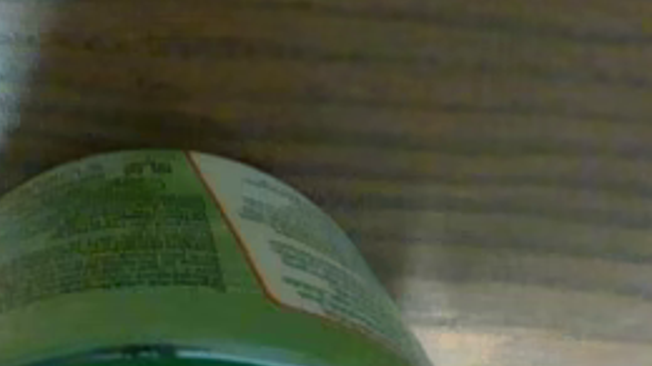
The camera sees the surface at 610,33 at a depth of 12 centimeters.
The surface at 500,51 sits 12 centimeters from the camera.
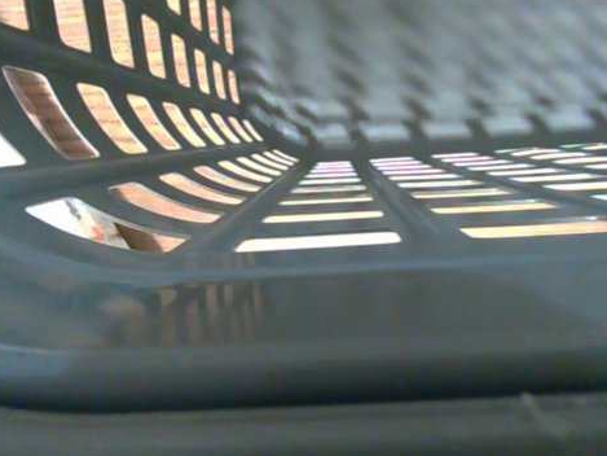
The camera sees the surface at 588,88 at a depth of 26 centimeters.
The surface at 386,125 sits 27 centimeters from the camera.
